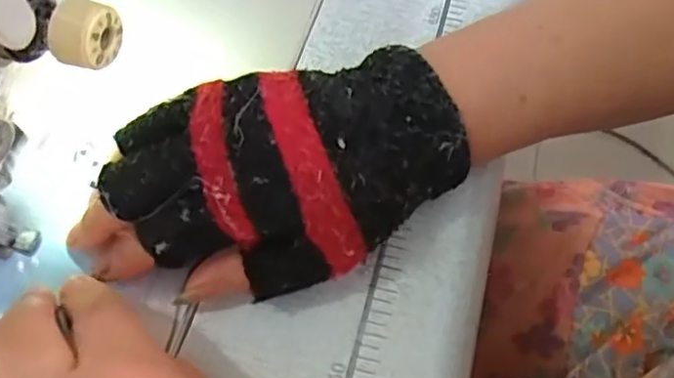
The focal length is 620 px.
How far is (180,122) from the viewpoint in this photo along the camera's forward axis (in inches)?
9.85

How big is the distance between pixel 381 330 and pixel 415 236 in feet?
0.147

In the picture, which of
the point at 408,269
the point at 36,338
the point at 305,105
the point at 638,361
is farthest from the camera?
the point at 638,361

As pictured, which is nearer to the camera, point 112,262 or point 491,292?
point 112,262

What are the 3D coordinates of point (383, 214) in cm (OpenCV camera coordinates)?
(1.9, 1.0, 24.8)

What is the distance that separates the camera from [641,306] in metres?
0.406

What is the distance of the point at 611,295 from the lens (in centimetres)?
41.5

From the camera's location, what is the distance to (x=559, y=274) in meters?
0.423

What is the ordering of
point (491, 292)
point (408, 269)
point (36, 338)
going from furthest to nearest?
1. point (491, 292)
2. point (408, 269)
3. point (36, 338)

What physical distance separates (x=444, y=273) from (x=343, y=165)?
0.250 feet

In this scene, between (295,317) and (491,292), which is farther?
(491,292)

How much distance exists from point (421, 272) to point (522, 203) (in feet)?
0.670

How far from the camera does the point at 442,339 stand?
0.269 meters

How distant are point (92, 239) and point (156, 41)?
0.140 meters

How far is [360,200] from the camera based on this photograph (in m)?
0.240

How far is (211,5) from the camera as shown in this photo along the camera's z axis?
360mm

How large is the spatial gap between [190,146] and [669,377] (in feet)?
1.008

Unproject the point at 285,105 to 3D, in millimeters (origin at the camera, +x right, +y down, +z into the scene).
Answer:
(-20, -33, 248)

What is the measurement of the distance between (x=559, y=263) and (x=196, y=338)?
0.870ft

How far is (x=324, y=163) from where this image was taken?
238 millimetres

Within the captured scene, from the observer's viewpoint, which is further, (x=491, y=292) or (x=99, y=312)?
(x=491, y=292)

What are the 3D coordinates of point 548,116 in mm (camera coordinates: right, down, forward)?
(97, -33, 276)

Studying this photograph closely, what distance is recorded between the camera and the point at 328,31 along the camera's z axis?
0.339 meters
